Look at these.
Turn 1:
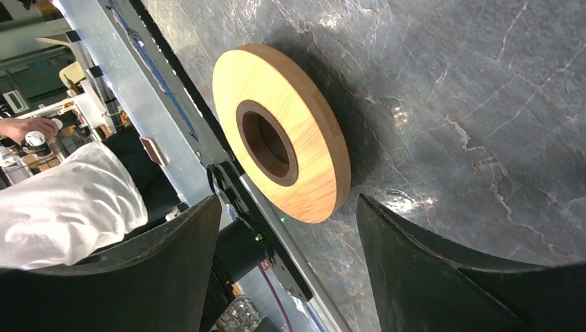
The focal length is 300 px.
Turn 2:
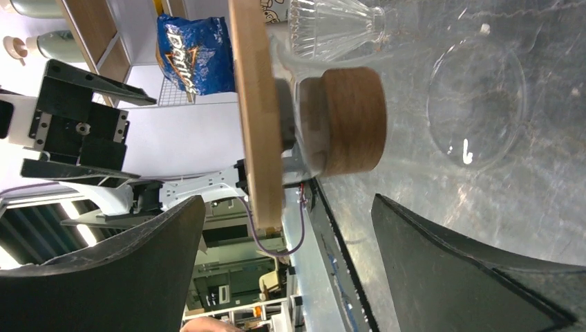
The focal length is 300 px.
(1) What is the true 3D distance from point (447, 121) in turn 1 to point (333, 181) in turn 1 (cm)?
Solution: about 5.9 centimeters
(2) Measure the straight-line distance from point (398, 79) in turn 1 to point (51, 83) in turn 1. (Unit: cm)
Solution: about 708.4 centimeters
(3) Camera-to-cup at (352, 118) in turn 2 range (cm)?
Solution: about 14.4 centimeters
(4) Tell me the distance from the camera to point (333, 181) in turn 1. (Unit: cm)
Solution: about 15.2 centimeters
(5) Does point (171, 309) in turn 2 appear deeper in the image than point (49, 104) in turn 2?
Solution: no
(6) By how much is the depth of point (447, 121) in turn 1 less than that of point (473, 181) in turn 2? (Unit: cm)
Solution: 8.0 centimeters
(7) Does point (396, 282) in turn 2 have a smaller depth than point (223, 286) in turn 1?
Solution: yes
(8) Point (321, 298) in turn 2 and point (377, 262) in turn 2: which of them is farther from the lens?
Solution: point (321, 298) in turn 2
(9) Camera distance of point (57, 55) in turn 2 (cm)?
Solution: about 65.2 centimeters
